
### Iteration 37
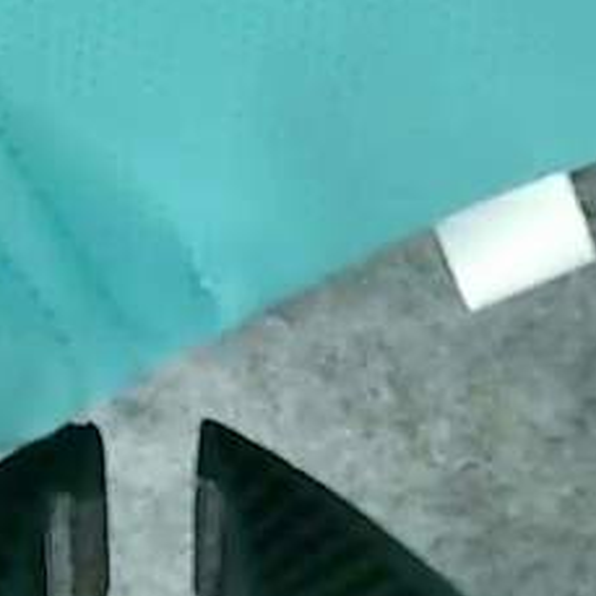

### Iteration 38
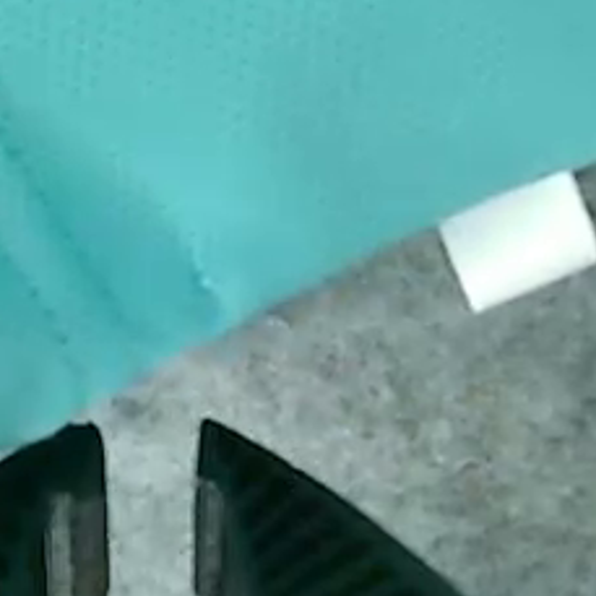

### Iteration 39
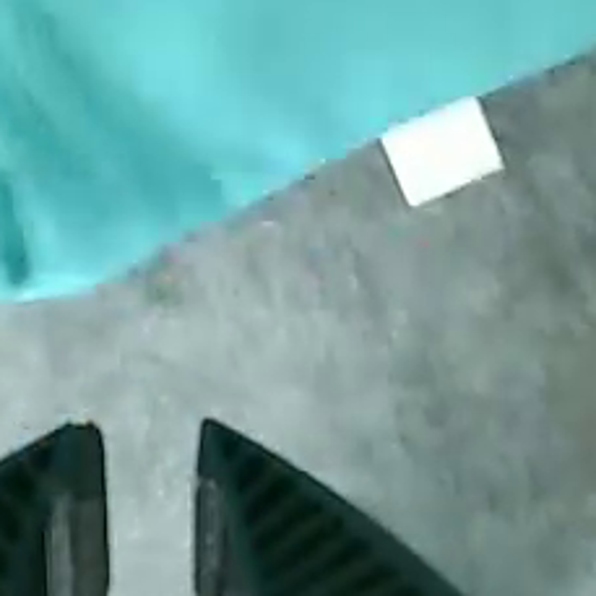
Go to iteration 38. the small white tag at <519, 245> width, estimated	15 mm.
